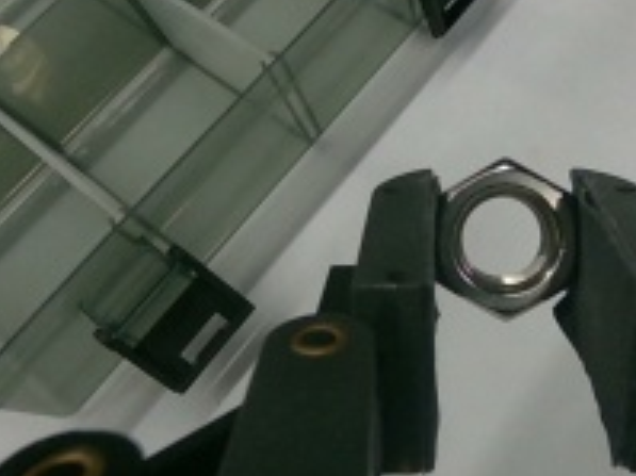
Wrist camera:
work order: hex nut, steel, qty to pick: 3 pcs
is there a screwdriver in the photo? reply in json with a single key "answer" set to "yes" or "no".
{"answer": "no"}
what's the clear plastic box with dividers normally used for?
storing and sorting small parts
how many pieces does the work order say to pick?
3 pcs
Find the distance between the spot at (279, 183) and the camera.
20.1 centimetres
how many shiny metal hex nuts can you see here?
there is one hex nut.
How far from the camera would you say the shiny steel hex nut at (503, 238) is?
17.8 centimetres
